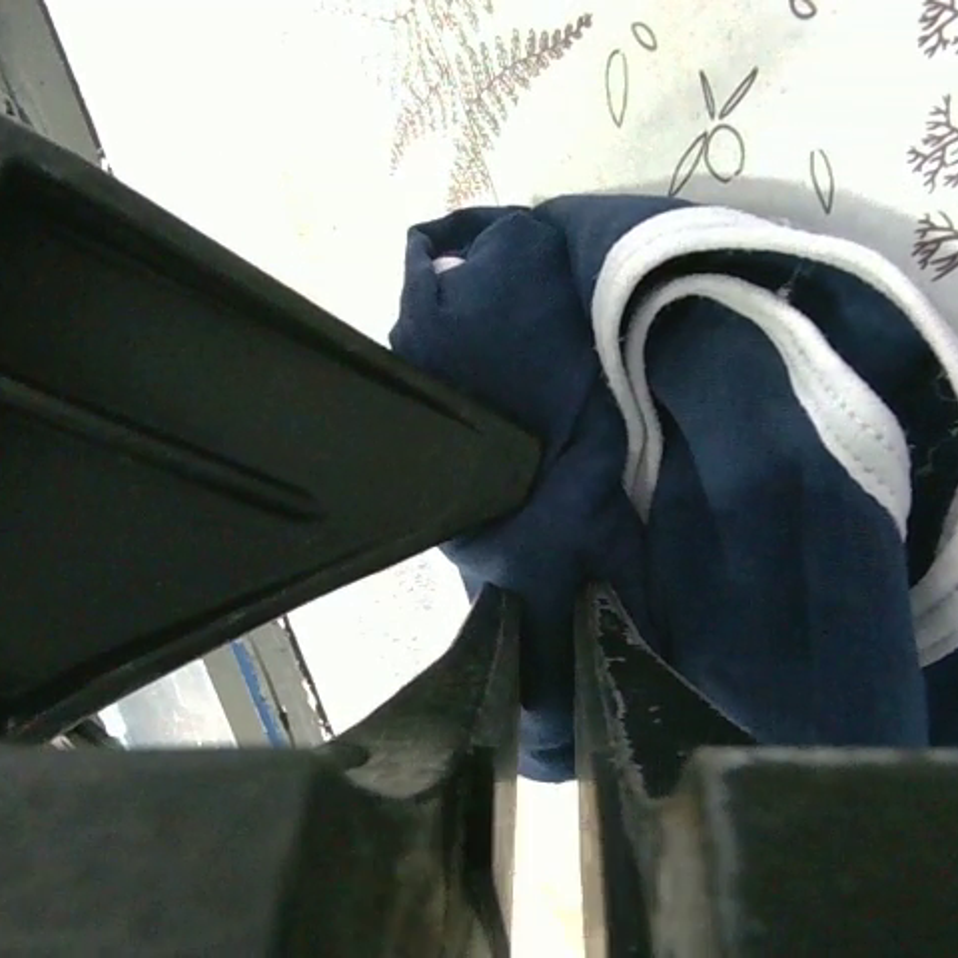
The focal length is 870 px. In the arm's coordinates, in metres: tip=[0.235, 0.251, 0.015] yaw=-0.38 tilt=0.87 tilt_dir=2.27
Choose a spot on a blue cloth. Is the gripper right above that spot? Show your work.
Blue cloth: at (763, 573)
Going straight down, the gripper lands at: (615, 559)
Gap right in the picture ≈ 0.041 m
Gap up in the picture ≈ 0.025 m
Picture right, in the arm's axes = (cos(yaw), sin(yaw)) = (cos(-0.38), sin(-0.38)) = (0.929, -0.371)
Picture up, in the arm's axes = (-sin(yaw), cos(yaw)) = (0.371, 0.929)
Move = gap right × picture right + gap up × picture up = 0.041 × (0.929, -0.371) + 0.025 × (0.371, 0.929) = (0.047, 0.008) m
Goal = tip + move = (0.235, 0.251) + (0.047, 0.008) = (0.282, 0.259) m
Distance to move = √(0.047² + 0.008²) = 0.048 m
Lined up (within 0.02 m)? 0.048 ≥ 0.02, so no
